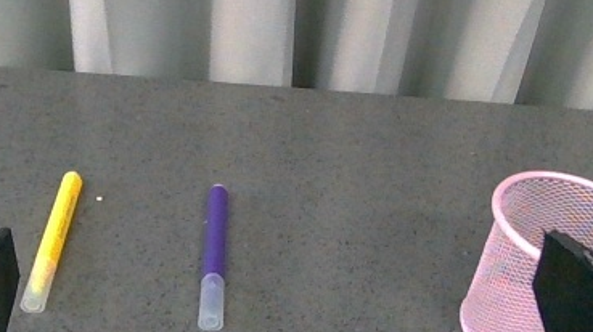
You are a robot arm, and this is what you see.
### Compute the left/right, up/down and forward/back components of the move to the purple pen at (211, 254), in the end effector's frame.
The TCP reaches the purple pen at (211, 254) after a tool-frame translation of 0.8 centimetres left, 23.2 centimetres down and 26.2 centimetres forward.

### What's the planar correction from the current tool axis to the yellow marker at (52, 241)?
Aligning the claw with the yellow marker at (52, 241) in the gripper's own frame takes 11.8 centimetres left and 22.4 centimetres down.

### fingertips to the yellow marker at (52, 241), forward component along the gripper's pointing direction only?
Moving straight along its axis, the tool tip reaches the level of the yellow marker at (52, 241) after 26.6 centimetres.

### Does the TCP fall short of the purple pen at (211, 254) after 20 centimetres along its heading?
yes

